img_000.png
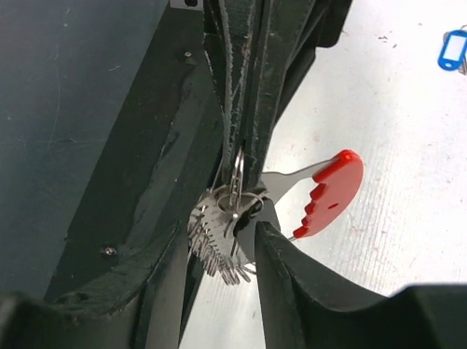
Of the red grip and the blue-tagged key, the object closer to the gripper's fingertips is the red grip.
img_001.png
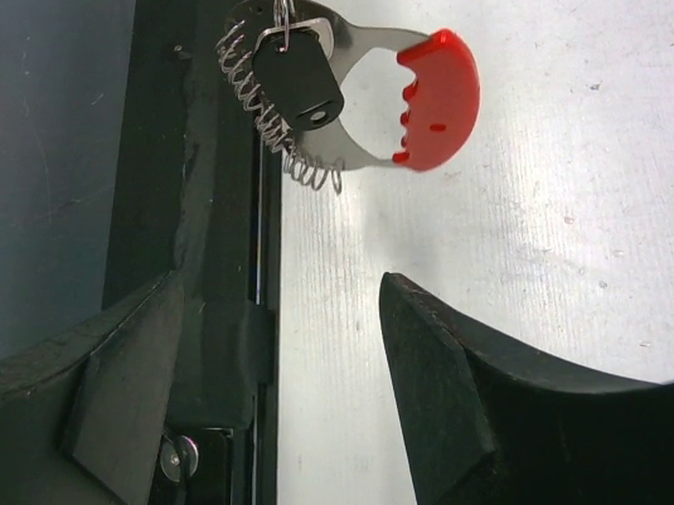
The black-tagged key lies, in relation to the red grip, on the left side of it in the image.
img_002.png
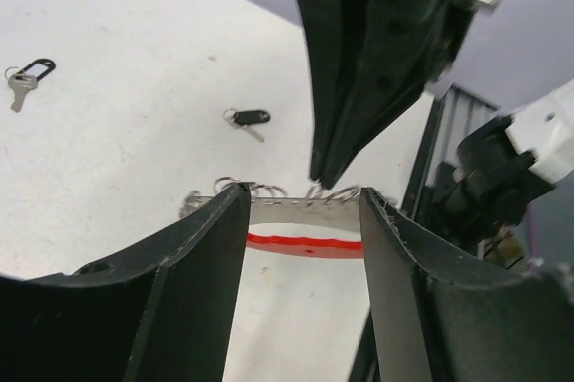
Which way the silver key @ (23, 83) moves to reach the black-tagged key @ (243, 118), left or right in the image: right.
